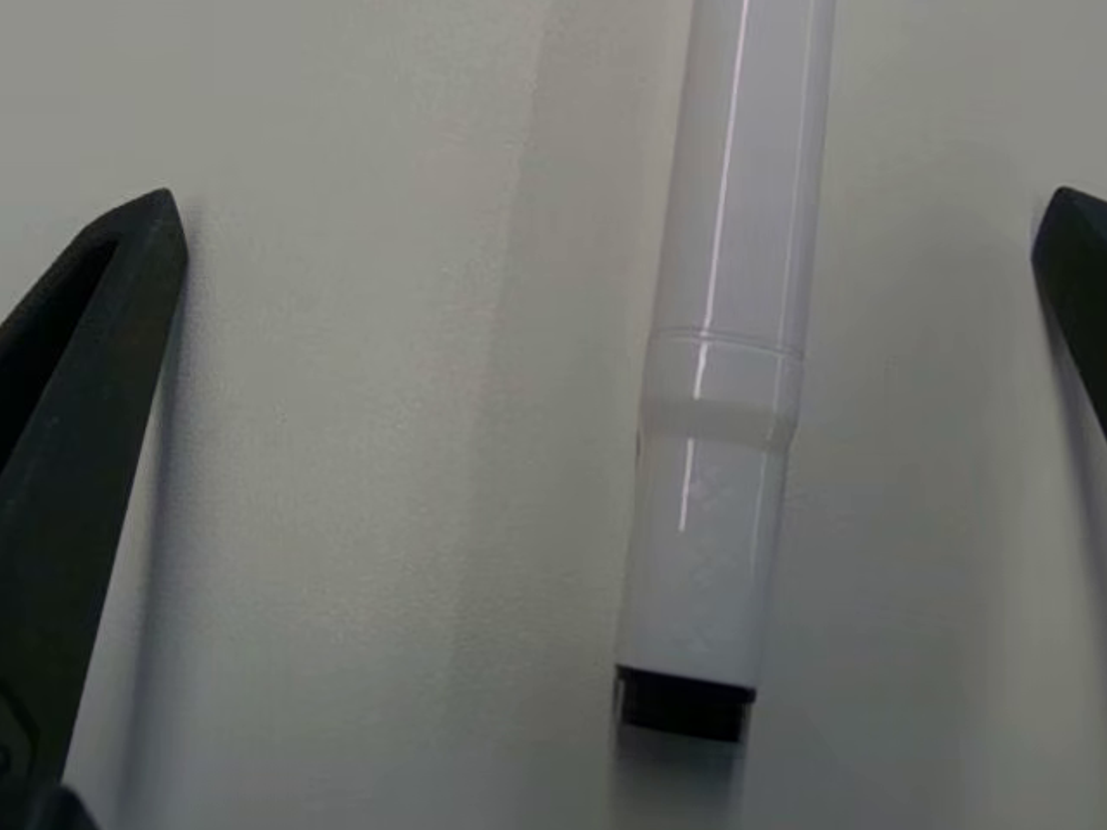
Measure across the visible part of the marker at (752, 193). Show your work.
Physical span ≈ 1.7 cm
Edge pixels: (670, 183), (817, 201)
Span in pixels = √((817 − 670)² + (201 − 183)²) = 148 px
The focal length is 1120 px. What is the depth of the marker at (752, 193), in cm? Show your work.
Depth = focal length × physical span ÷ span in pixels = 1120 × 1.7 ÷ 148 = 12.9 cm
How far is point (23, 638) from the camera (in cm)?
7.8
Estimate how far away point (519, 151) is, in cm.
13.5
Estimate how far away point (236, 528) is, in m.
0.123
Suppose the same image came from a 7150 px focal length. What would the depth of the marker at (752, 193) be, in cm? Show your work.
Depth = focal length × physical span ÷ span in pixels = 7150 × 1.7 ÷ 148 = 82.1 cm
